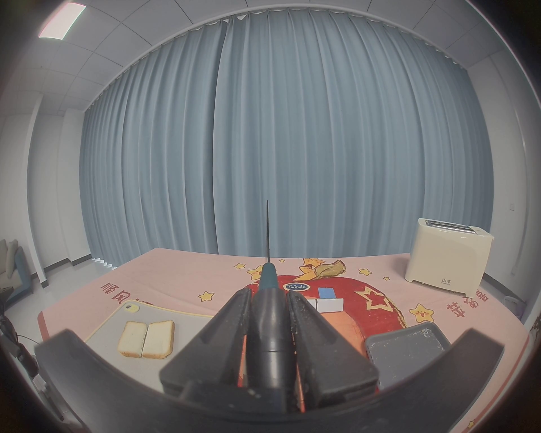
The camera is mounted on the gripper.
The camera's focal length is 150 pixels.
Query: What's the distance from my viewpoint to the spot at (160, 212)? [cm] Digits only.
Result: 112.2
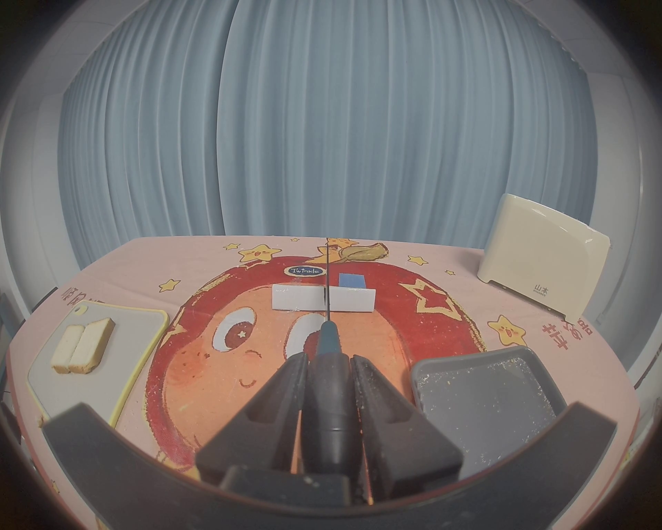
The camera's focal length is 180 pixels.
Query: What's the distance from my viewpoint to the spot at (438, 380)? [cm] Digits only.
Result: 11.8
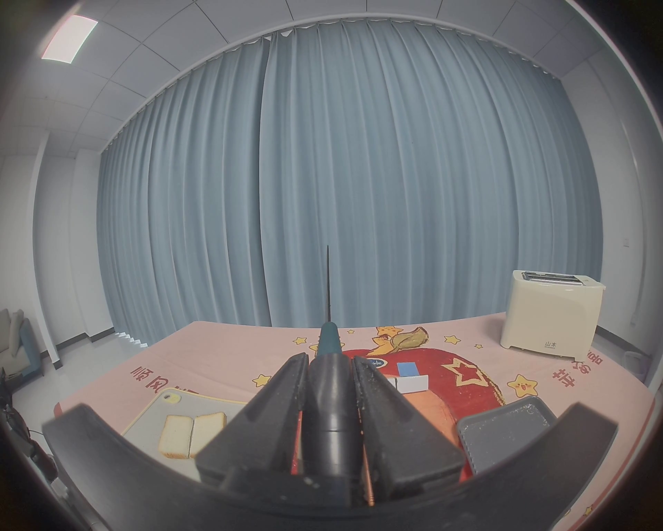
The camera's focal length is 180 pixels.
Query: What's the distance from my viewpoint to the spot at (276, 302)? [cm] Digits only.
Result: 101.0
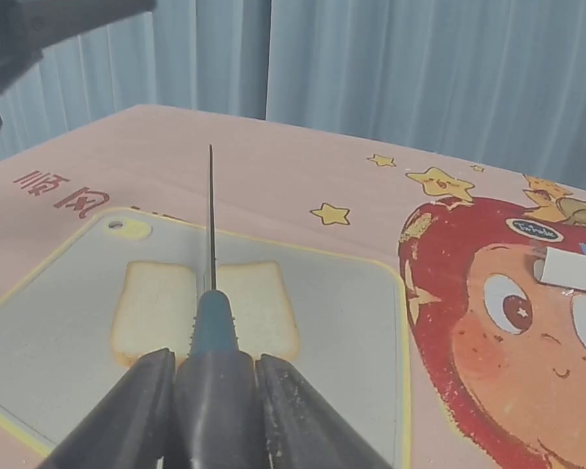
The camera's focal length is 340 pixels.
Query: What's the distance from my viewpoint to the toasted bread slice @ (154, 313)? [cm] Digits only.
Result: 18.4
